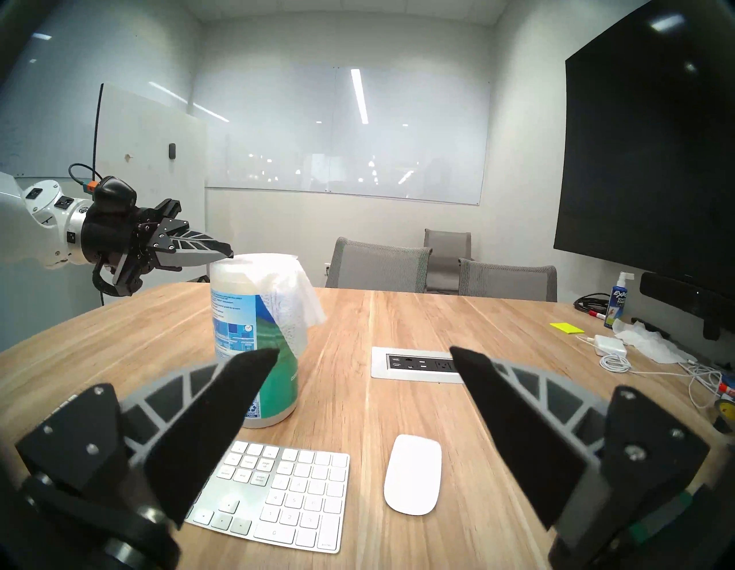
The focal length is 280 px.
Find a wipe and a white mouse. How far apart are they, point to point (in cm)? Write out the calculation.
Wipe: at (636, 331), depth: about 72.9 cm
White mouse: at (414, 466), depth: about 28.7 cm
Offset across the image: about 80.6 cm
Depth offset = 72.9 - 28.7 = 44.2 cm
Straight-line distance = sqrt(offset across the image^2 + depth offset^2) = sqrt(80.6^2 + 44.2^2) = 91.9 cm
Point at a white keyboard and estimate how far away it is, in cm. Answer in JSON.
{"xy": [266, 493], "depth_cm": 24.6}
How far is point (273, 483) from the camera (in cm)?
25.8
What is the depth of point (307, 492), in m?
0.253
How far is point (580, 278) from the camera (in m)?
1.239
